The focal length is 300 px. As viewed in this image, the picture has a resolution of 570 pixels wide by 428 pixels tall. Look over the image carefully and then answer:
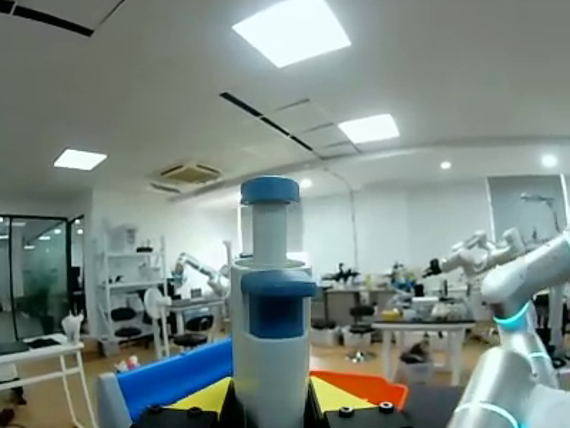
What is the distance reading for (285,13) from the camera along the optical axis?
153.7 cm

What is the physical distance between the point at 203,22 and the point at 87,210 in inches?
159.56

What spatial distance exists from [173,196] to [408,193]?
14.104ft

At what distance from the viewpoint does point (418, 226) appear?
5.017m

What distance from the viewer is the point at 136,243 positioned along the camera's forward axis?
4589mm

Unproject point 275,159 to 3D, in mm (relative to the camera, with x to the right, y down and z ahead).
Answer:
(-124, -781, 4251)

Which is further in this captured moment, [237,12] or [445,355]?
[445,355]

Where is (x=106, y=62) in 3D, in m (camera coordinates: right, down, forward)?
(-1.255, -1.183, 1.737)

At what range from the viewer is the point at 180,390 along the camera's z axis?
365 mm

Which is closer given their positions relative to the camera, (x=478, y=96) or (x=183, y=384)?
(x=183, y=384)

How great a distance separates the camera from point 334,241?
559.2cm

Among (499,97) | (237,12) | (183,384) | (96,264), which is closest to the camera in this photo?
(183,384)

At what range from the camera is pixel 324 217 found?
5.749 metres

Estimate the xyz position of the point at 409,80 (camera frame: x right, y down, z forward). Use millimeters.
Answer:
(1081, -1206, 2321)

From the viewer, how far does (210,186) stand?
201.68 inches

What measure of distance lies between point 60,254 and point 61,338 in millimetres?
4237

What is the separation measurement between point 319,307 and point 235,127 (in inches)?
141.50

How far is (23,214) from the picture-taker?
13.148 ft

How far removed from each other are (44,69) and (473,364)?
4742 mm

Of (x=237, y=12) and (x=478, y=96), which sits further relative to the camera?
(x=478, y=96)

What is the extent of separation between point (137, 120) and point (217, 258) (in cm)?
413.8

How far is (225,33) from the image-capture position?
1746 mm

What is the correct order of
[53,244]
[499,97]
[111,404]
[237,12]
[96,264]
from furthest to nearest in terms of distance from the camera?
[53,244], [96,264], [499,97], [237,12], [111,404]
